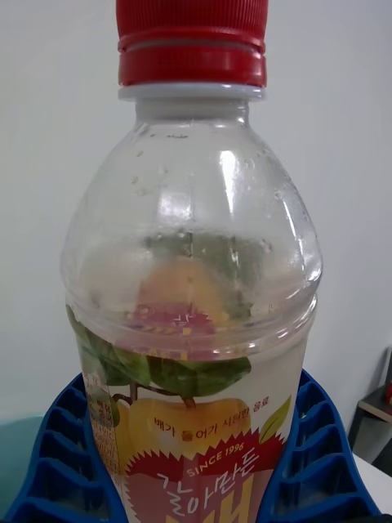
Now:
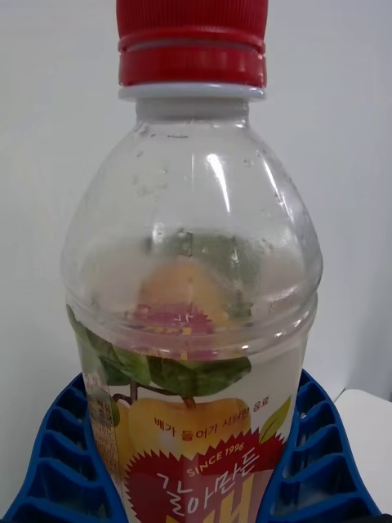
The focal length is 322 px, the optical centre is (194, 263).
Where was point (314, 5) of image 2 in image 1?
[300, 126]
